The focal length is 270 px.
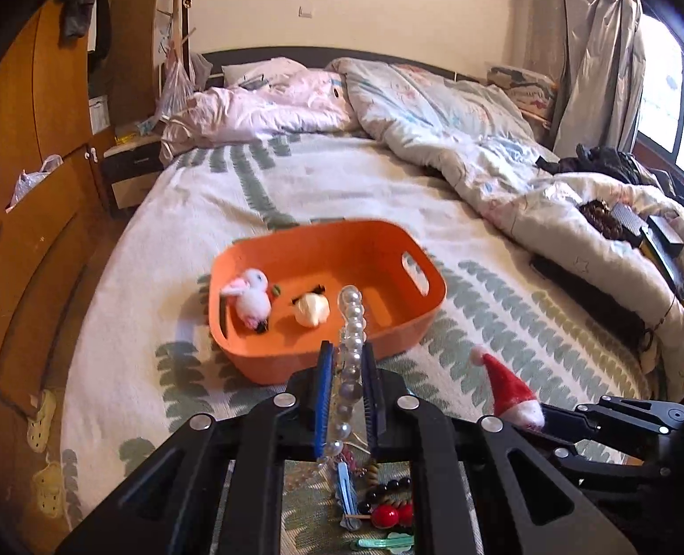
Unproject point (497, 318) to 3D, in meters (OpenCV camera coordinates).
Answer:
(0.181, 0.047, 0.281)

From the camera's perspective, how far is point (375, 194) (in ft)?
1.651

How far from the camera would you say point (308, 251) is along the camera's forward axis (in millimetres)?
305

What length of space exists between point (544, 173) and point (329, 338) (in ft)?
3.393

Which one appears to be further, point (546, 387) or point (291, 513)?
point (546, 387)

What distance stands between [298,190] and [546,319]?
47.9 centimetres

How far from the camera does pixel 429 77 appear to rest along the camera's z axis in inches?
50.05

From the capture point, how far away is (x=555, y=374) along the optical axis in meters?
0.223

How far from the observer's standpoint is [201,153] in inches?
28.33

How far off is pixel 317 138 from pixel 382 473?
0.860 meters

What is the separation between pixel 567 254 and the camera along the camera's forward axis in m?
0.333

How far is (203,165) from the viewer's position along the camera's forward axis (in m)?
0.615

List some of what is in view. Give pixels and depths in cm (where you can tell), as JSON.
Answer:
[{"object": "blue clip", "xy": [347, 483], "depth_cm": 16.0}, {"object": "pearl hair clip", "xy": [351, 329], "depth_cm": 11.2}, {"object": "white bunny pompom", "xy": [252, 298], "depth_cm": 25.5}, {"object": "green clip", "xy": [384, 542]}, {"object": "rumpled duvet", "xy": [451, 126], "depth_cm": 107.8}, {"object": "orange bin", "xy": [297, 362], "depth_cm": 19.1}]

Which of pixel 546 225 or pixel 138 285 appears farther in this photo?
pixel 546 225

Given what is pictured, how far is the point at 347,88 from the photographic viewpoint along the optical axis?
94.6cm

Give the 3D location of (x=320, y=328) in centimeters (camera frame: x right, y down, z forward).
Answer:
(-2.1, 5.2, 27.2)

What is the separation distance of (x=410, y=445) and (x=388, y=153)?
0.829 meters

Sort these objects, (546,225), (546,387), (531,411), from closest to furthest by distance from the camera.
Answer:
(531,411), (546,387), (546,225)
